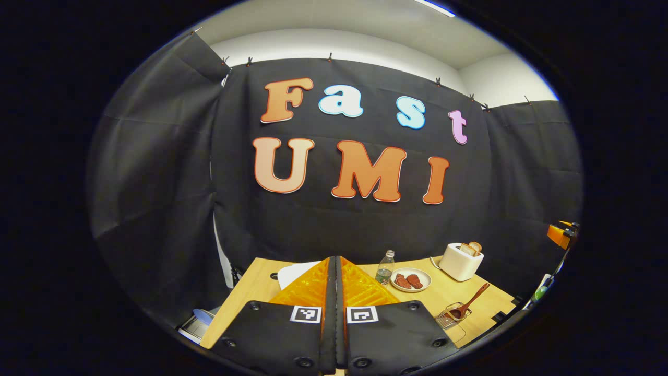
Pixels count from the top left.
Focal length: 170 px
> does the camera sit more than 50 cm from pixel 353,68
yes
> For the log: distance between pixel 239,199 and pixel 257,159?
28.4 cm
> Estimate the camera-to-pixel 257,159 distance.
77.2 cm
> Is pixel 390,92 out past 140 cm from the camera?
no
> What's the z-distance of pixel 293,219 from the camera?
79.5 cm
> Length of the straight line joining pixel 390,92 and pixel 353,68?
27.2 cm
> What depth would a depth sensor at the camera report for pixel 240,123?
78.6 cm
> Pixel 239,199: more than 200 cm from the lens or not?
no
